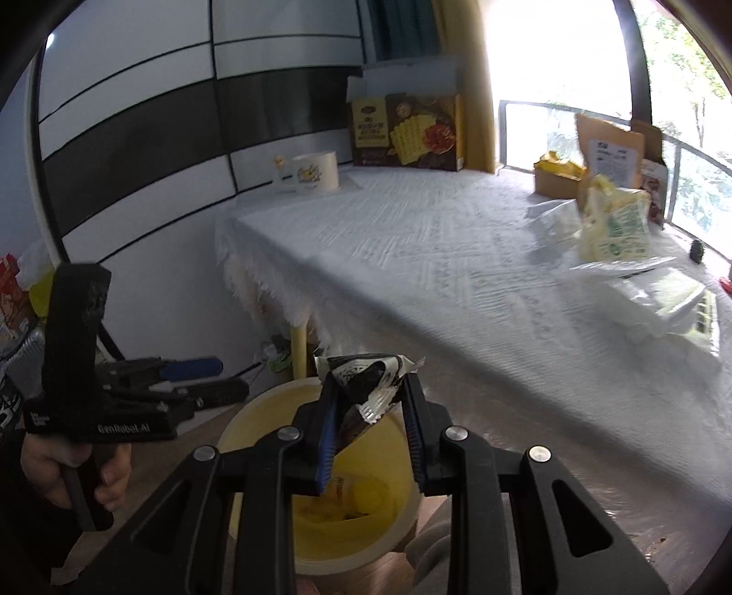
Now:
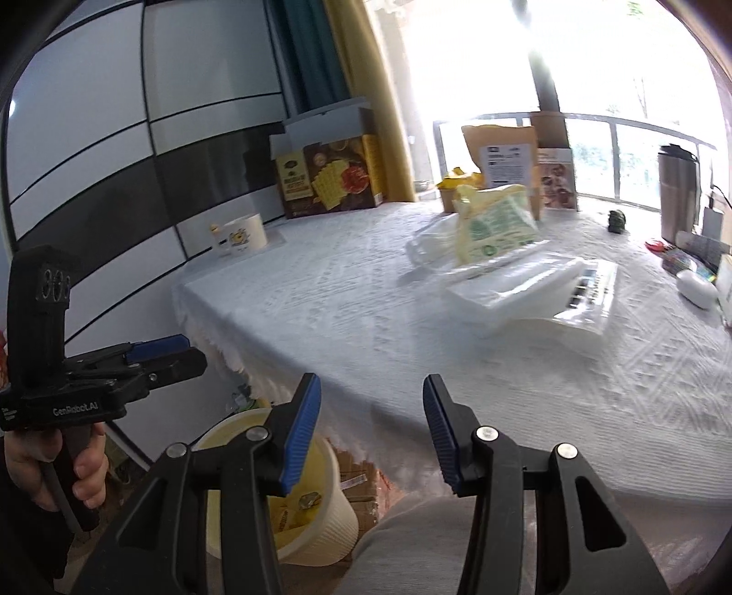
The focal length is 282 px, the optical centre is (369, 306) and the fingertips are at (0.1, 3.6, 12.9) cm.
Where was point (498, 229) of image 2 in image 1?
[628, 232]
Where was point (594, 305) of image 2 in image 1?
[713, 333]
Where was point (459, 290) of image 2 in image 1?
[618, 289]
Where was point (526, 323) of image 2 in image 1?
[669, 338]
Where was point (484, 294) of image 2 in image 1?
[646, 299]
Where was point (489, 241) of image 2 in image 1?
[616, 240]
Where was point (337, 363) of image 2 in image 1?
[501, 349]
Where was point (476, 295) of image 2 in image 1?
[640, 299]
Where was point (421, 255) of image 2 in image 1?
[550, 236]
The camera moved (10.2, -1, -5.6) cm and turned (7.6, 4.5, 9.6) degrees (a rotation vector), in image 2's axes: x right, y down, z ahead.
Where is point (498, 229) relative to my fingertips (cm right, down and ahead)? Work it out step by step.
Same point in image 1: (628, 232)
Lens distortion: too large to triangulate
Estimated depth ≈ 28.9 cm
Right of the camera ≈ 14.7 cm
Down from the camera ≈ -8.8 cm
From the fingertips = (right, down, depth) − fingertips = (14.7, -8.8, 28.9) − (0.1, 3.6, 12.9) = (14.6, -12.4, 16.0) cm
Between the fingers? no
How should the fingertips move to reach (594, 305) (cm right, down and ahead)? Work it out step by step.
Same point in image 1: (713, 333)
Lens distortion: too large to triangulate
Estimated depth ≈ 16.4 cm
Right of the camera ≈ 17.2 cm
Down from the camera ≈ -0.1 cm
From the fingertips = (right, down, depth) − fingertips = (17.2, -0.1, 16.4) − (0.1, 3.6, 12.9) = (17.1, -3.7, 3.5) cm
Between the fingers? no
